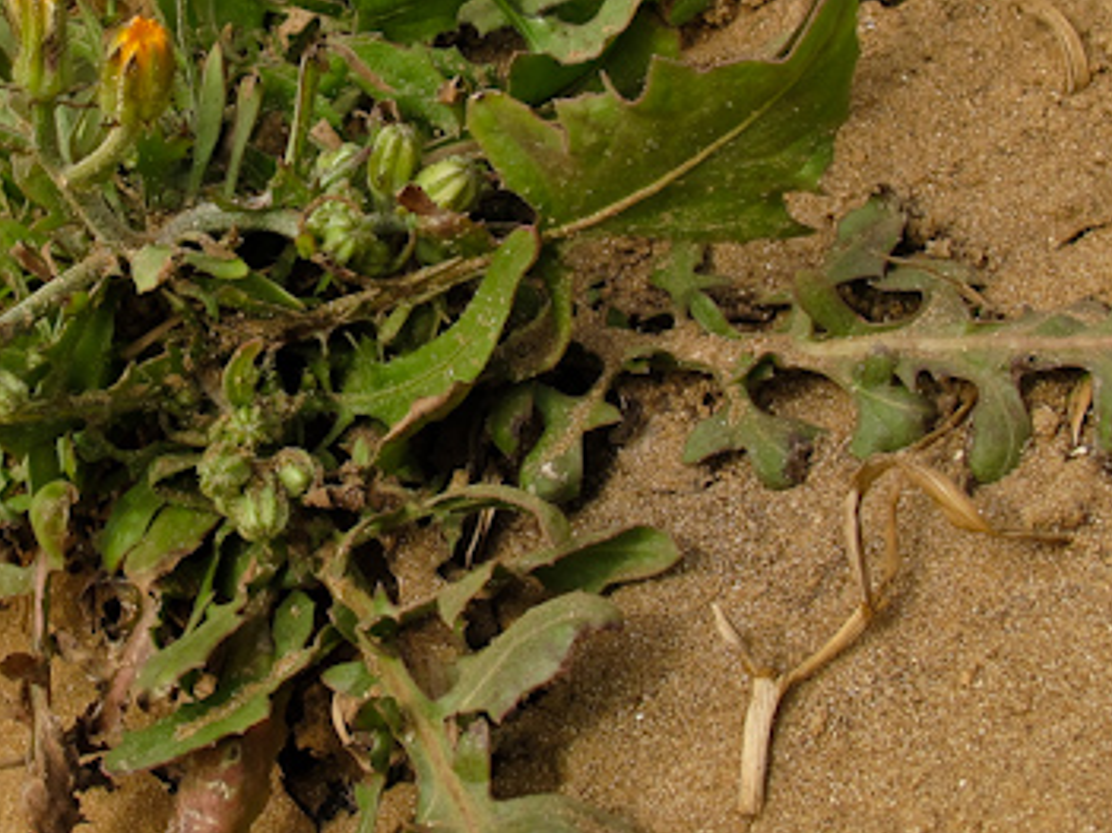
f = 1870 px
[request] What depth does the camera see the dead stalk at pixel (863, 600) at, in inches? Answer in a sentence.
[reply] By my estimate, the dead stalk at pixel (863, 600) is 10.2 inches from the camera.
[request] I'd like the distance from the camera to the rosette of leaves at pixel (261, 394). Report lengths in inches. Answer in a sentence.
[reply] The picture puts the rosette of leaves at pixel (261, 394) at a depth of 11.6 inches.
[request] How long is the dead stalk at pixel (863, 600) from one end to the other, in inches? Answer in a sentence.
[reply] The estimated length of the dead stalk at pixel (863, 600) is 2.4 inches.
